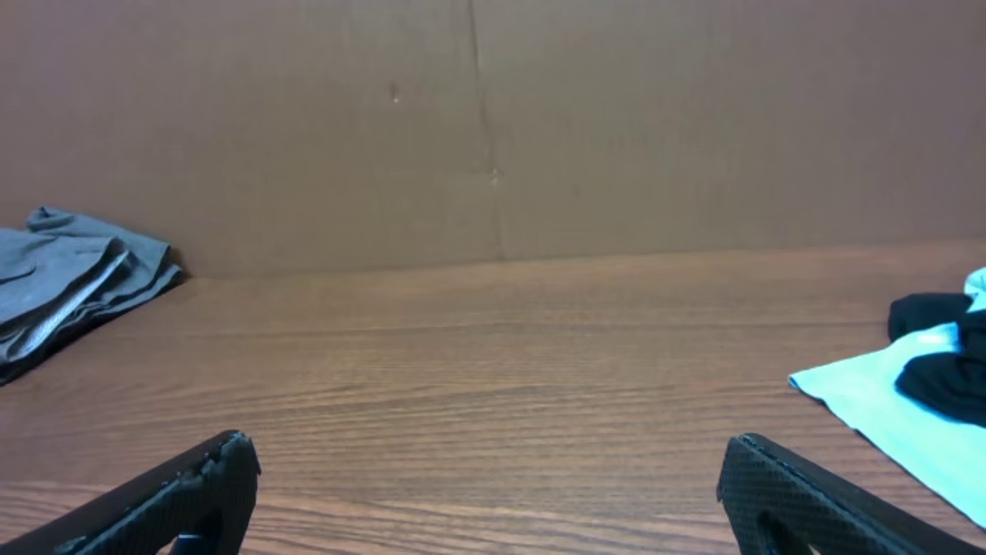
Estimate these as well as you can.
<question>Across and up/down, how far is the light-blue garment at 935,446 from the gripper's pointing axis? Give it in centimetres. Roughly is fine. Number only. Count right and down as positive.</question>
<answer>(27, 15)</answer>
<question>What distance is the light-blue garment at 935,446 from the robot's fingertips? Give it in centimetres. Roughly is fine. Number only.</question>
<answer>35</answer>
